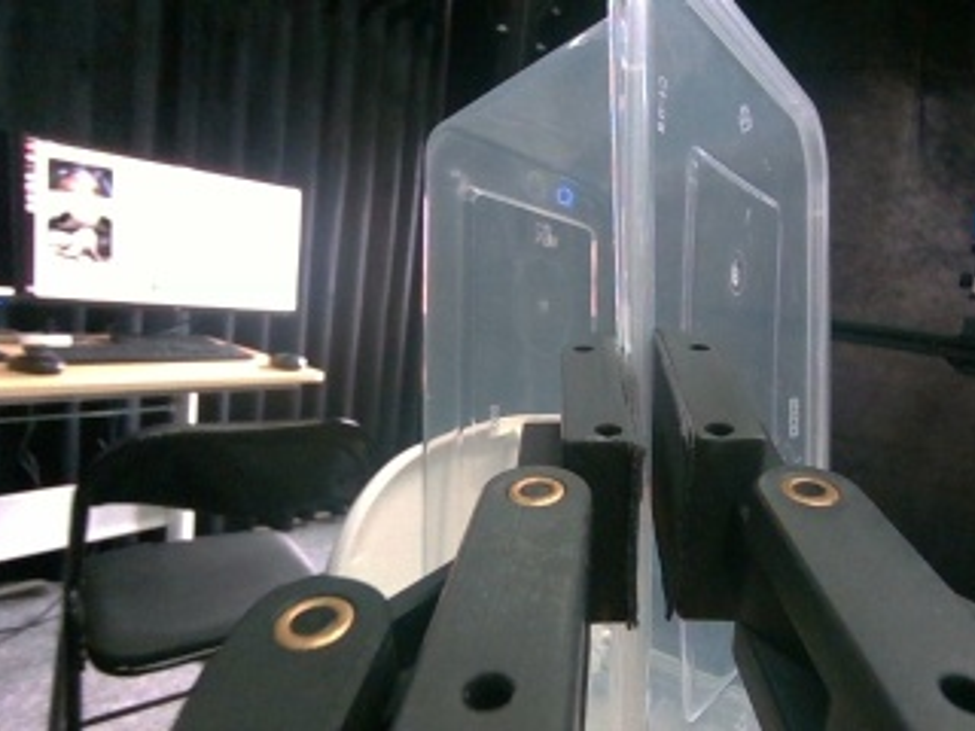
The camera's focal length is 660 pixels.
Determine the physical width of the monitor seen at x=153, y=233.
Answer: 0.34 m
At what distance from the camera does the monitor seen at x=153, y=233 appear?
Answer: 1.61 m
